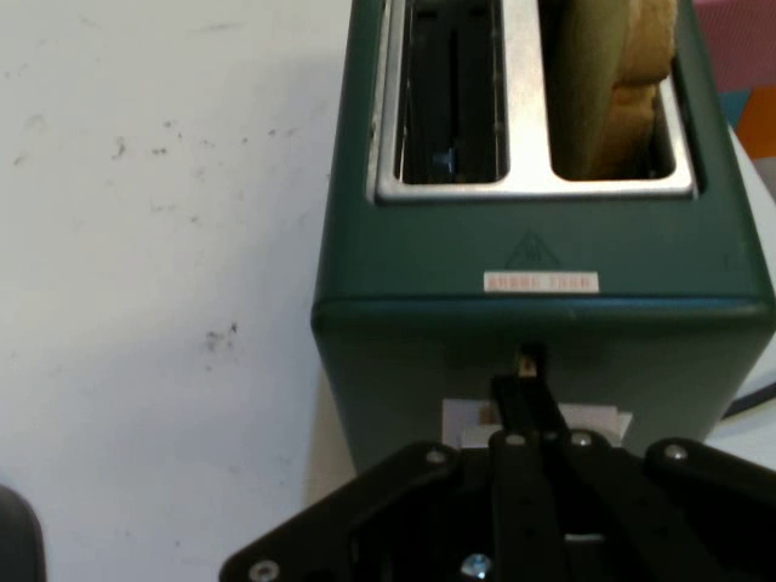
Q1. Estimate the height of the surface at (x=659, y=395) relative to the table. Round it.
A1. 11 centimetres

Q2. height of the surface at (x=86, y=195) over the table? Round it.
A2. 0 centimetres

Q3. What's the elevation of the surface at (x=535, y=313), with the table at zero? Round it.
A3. 16 centimetres

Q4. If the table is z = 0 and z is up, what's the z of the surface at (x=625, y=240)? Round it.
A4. 16 centimetres

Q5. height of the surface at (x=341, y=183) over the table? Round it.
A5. 16 centimetres

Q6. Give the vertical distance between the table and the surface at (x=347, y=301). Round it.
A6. 16 centimetres

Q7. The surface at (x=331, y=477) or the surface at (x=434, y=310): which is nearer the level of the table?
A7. the surface at (x=331, y=477)

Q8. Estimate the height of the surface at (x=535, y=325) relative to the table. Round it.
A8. 15 centimetres

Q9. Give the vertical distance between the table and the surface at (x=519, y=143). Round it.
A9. 16 centimetres

